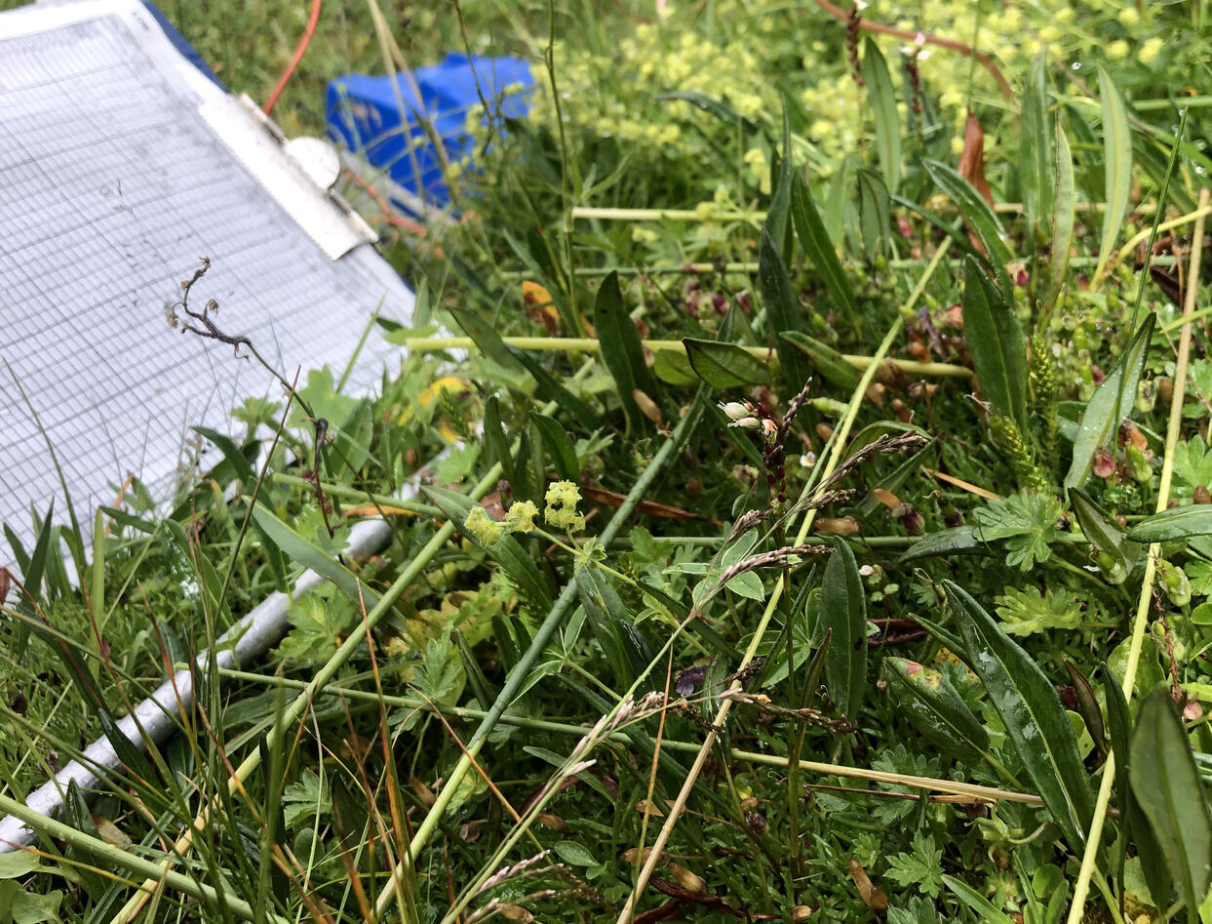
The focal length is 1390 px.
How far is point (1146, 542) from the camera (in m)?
0.39
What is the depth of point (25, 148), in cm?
58.5
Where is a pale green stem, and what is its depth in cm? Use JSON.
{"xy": [652, 347], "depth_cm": 49.3}
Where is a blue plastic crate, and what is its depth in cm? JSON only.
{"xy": [424, 116], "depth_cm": 74.5}
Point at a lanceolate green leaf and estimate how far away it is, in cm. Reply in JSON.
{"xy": [1028, 714], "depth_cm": 36.1}
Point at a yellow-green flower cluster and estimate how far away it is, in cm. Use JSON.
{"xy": [499, 528], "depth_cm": 39.0}
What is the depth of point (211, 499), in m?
0.53
